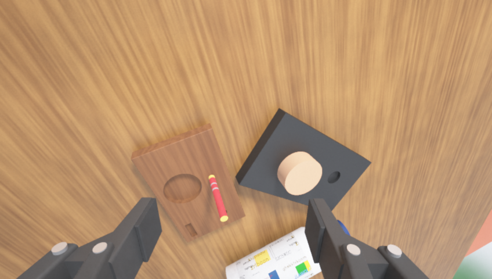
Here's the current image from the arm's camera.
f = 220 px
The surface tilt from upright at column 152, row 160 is 90°.
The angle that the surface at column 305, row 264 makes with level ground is 37°.
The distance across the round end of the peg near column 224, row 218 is 6 mm.
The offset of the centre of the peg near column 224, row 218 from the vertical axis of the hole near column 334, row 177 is 154 mm.
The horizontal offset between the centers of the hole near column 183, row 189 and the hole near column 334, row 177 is 180 mm.
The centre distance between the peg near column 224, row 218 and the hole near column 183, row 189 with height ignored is 29 mm.
